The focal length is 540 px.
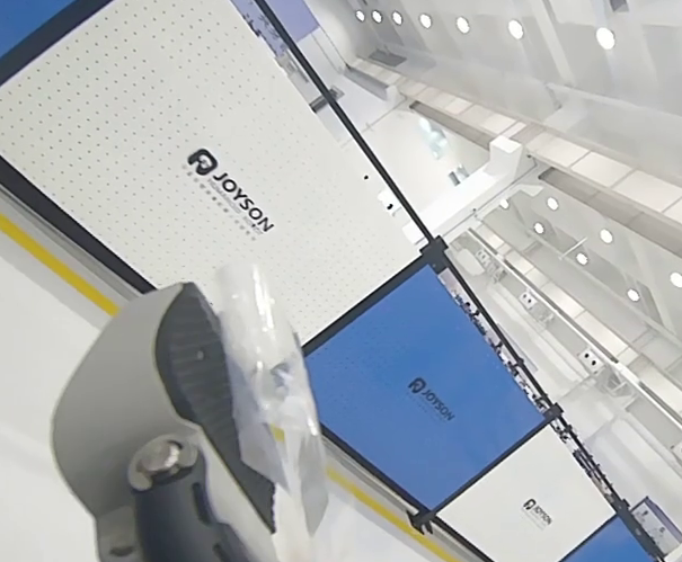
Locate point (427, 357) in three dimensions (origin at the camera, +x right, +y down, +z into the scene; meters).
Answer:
(0.440, 0.393, 2.750)

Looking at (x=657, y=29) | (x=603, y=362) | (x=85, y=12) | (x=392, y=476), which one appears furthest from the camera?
(x=603, y=362)

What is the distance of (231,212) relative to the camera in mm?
2316

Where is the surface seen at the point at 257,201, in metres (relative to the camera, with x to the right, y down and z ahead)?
(-0.323, -0.322, 2.306)

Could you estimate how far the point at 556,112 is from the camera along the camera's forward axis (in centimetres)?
1294.7

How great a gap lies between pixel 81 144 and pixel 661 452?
11.499 m

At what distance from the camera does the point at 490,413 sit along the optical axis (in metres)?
2.973

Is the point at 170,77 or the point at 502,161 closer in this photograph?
the point at 170,77

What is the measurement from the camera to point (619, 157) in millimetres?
11542

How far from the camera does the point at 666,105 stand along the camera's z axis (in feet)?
31.960

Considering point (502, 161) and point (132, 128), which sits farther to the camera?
point (502, 161)

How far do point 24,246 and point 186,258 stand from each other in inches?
20.72

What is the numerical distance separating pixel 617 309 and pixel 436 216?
17.549ft

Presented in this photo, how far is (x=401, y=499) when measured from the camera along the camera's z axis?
3.110 meters

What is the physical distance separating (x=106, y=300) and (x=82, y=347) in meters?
0.340

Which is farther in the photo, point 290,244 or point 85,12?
point 290,244

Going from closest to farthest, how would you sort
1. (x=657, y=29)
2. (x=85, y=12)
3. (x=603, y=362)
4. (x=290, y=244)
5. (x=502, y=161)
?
(x=85, y=12) → (x=290, y=244) → (x=657, y=29) → (x=603, y=362) → (x=502, y=161)

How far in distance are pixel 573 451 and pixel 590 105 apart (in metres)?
10.928

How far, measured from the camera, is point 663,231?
1079.0 centimetres

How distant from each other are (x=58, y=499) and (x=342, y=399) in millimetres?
1486

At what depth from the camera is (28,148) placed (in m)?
2.138

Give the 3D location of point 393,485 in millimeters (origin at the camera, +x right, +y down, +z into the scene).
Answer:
(292, 1173, 3062)

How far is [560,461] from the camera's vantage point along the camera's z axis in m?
3.241
